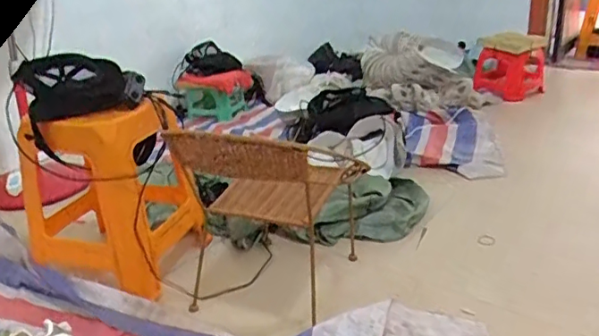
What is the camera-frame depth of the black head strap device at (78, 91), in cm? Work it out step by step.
Opposite edges: (28, 91), (140, 74)
Actual size parallel to the image plane ≈ 27.2 cm
Size in pixels = √((140 - 28)² + (91 - 74)²) = 113 px
Focal length ≈ 540 px
Distance = focal length · actual size / size in pixels = 540 · 27.2 / 113 = 130.0 cm
